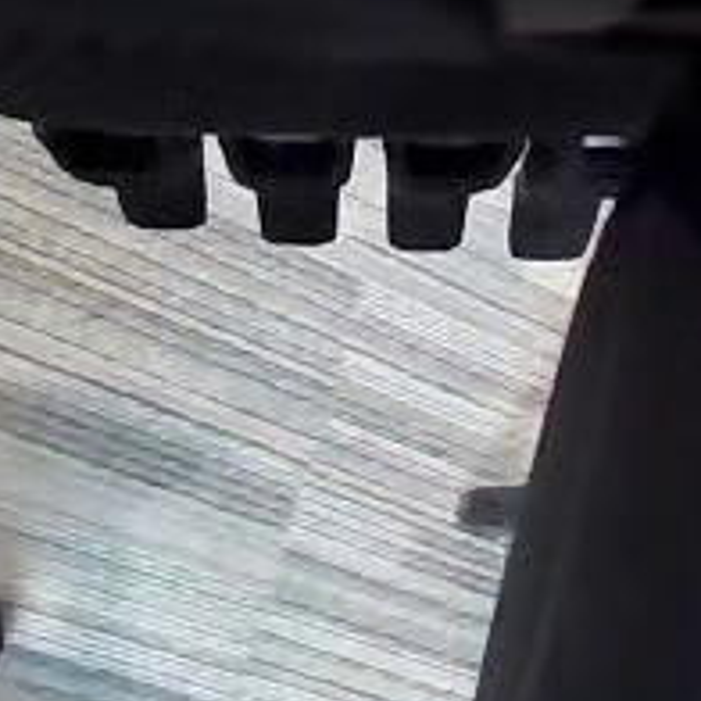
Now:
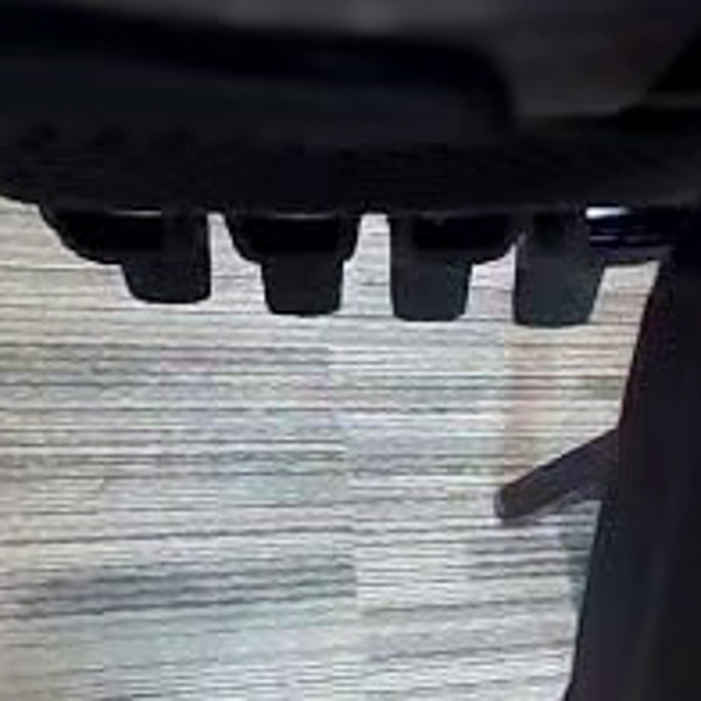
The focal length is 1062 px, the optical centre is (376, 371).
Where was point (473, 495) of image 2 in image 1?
[442, 484]
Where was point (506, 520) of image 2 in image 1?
[463, 522]
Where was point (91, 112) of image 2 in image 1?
on the gripper
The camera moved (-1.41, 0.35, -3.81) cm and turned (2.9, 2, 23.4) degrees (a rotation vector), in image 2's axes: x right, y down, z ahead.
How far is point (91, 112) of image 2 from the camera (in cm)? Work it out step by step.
Match in image 1: it moves with the camera, so can't triangulate
Estimated depth ≈ 6.3 cm
